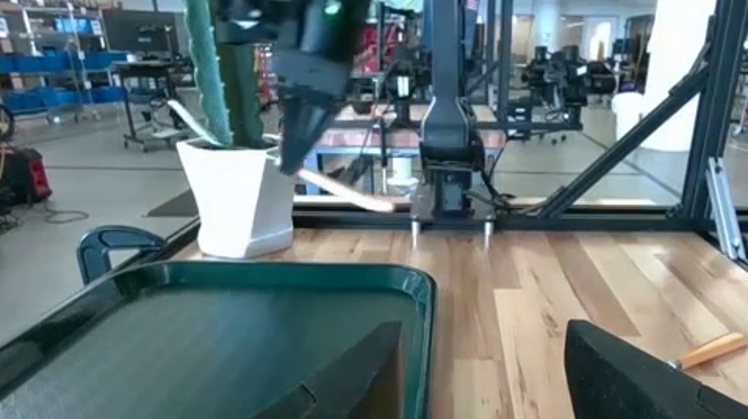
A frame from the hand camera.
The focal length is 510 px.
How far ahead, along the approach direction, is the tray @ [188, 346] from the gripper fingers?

About 30.1 cm.

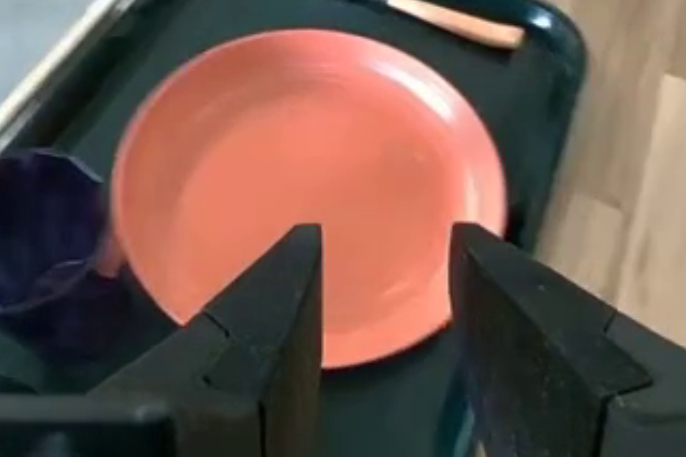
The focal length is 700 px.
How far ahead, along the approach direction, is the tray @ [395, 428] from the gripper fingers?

About 21.9 cm.

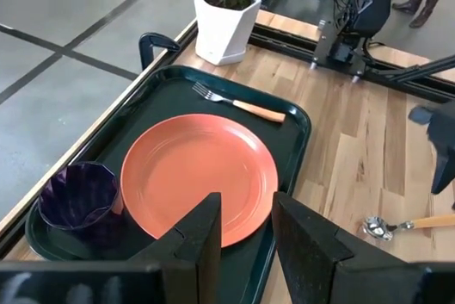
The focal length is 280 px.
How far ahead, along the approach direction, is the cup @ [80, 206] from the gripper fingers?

About 24.9 cm.

